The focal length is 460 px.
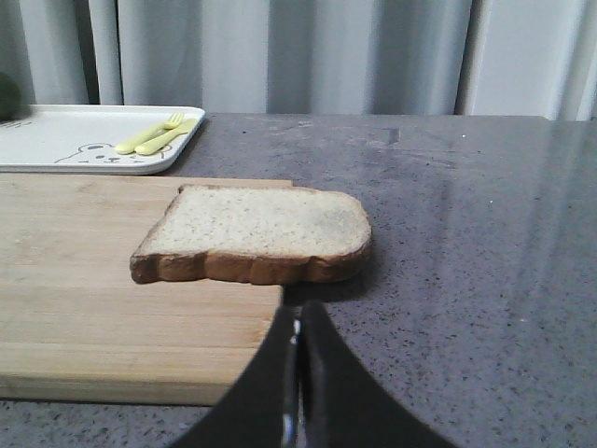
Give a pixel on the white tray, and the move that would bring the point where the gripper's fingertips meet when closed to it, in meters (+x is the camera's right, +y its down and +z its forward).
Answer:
[56, 140], offset (-0.289, -0.119, 0.438)

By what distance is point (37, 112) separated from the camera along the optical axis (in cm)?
66.9

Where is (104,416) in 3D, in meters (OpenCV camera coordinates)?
(-0.082, 0.087, 0.199)

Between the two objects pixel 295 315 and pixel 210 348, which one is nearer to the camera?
pixel 295 315

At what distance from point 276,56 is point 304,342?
2.207 feet

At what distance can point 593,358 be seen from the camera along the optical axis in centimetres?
23.3

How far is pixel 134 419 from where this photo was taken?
0.20m

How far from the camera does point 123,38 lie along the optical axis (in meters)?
0.69

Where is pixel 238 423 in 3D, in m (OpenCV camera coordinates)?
(-0.008, 0.030, 0.066)

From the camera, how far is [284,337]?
9.4 cm

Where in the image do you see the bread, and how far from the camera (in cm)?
[256,232], 28.5 cm

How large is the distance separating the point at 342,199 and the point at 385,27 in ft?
1.48

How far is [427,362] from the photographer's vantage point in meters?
0.23

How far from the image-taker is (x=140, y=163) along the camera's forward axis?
487 mm

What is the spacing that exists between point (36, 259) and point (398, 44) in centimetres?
58.8

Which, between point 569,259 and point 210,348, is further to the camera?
point 569,259

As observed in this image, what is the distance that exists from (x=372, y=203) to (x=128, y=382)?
0.869ft

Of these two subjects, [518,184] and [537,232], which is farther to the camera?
[518,184]

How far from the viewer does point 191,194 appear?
0.34m
